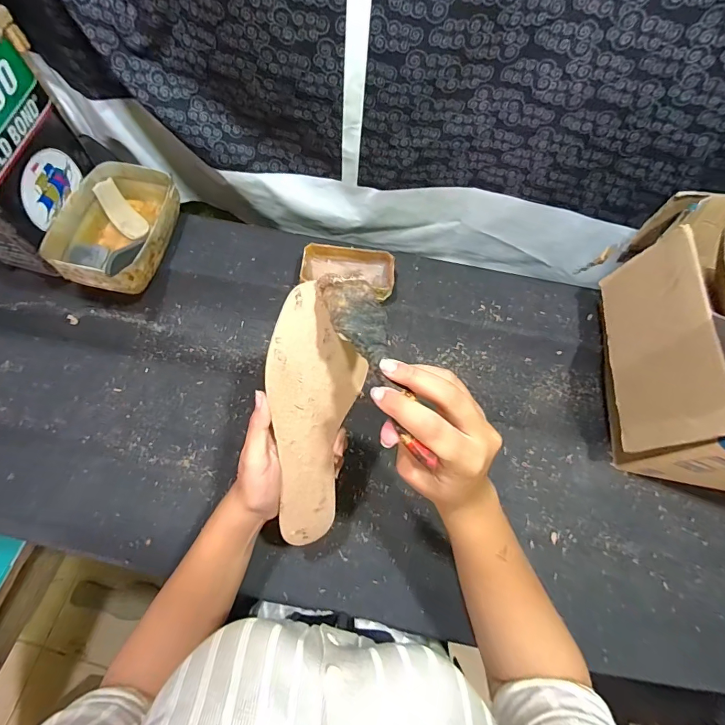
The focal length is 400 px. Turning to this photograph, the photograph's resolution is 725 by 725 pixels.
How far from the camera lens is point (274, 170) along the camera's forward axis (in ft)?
2.262

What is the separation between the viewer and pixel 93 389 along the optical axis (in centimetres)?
48.6

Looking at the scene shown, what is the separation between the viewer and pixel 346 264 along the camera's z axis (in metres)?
0.575

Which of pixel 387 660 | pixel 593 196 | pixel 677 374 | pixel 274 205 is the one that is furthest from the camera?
pixel 274 205

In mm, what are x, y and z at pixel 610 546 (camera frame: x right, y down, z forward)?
(277, 203, 484)

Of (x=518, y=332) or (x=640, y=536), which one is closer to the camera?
(x=640, y=536)

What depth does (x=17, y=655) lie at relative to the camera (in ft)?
3.343

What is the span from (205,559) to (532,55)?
687 millimetres

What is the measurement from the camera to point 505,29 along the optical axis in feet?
1.562

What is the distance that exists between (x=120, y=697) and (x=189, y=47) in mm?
737

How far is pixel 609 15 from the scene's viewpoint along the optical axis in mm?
455

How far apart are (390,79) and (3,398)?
2.117 feet

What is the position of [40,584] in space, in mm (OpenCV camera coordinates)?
(-759, 516, 950)

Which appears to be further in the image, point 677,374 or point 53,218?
point 53,218

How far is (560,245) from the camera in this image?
2.536 feet

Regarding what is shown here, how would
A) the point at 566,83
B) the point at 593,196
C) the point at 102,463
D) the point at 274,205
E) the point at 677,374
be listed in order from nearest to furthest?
the point at 677,374, the point at 102,463, the point at 566,83, the point at 593,196, the point at 274,205

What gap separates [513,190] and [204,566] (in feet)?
2.358

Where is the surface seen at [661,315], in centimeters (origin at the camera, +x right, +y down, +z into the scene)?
(31.9, -5.3, 44.7)

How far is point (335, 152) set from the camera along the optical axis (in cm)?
65.1

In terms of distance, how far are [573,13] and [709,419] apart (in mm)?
473

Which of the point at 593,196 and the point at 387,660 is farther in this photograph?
the point at 593,196

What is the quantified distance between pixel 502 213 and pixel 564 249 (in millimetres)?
144

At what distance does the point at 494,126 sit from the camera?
60.1 centimetres
